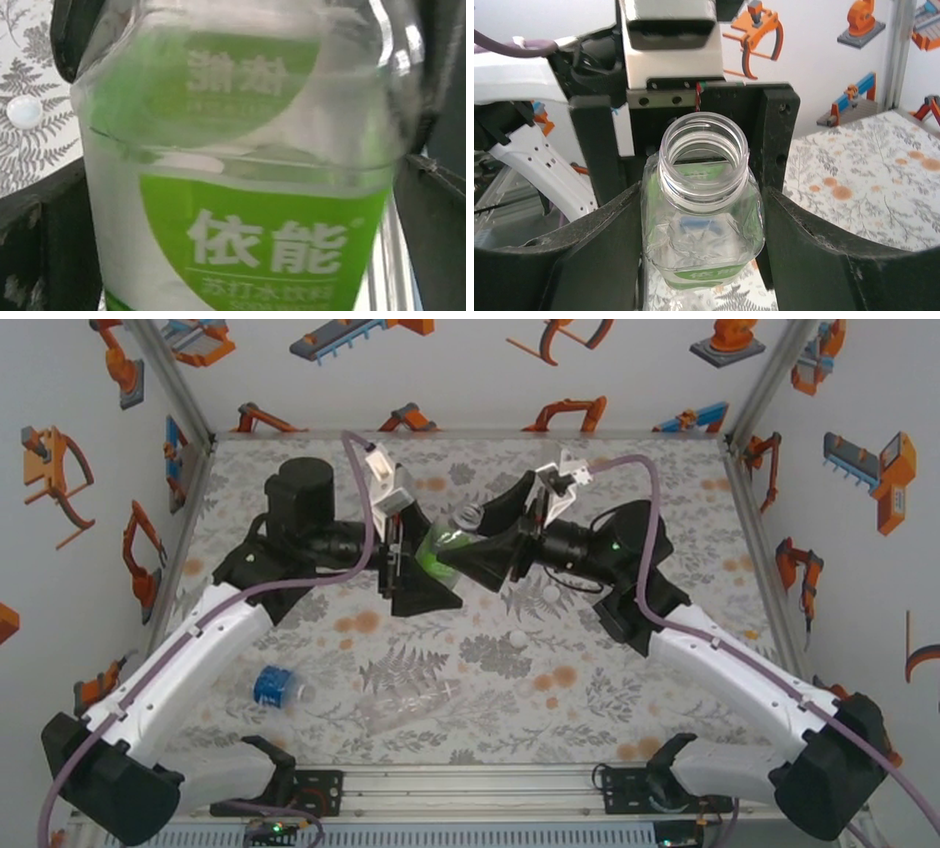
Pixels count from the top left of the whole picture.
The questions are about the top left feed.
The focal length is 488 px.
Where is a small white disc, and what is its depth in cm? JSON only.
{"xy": [22, 113], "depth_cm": 46.3}
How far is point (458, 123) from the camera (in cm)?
61.1
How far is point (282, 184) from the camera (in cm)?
7.4
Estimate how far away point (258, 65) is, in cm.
7.3
